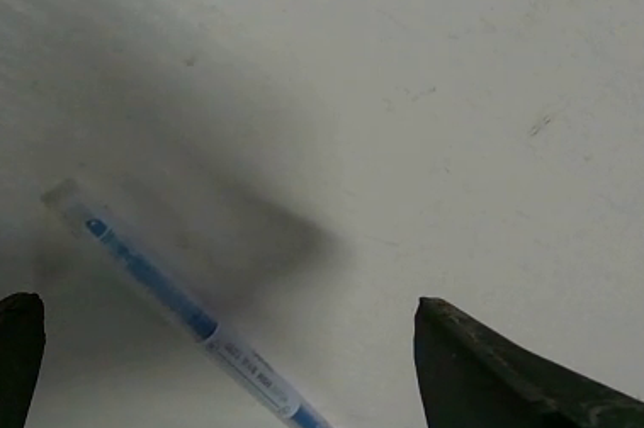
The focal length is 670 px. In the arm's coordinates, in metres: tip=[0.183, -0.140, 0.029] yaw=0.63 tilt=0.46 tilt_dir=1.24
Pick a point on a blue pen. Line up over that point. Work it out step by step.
Blue pen: at (221, 343)
Going straight down, the gripper lands at: (199, 263)
Error right in the image: about 0.004 m
Error up in the image: about -0.028 m
Image right, in the arm's axes = (cos(yaw), sin(yaw)) = (cos(0.63), sin(0.63)) = (0.808, 0.589)
Image up, in the arm's axes = (-sin(yaw), cos(yaw)) = (-0.589, 0.808)
Move = error right * image right + error up * image up = 0.004 * (0.808, 0.589) + (-0.028) * (-0.589, 0.808) = (0.020, -0.020) m
New position = tip + move = (0.183, -0.140) + (0.020, -0.020) = (0.203, -0.160) m
Distance to move = sqrt(0.020^2 + (-0.020)^2) = 0.028 m
Already lined up (within 0.02 m)? 0.028 >= 0.02, so no
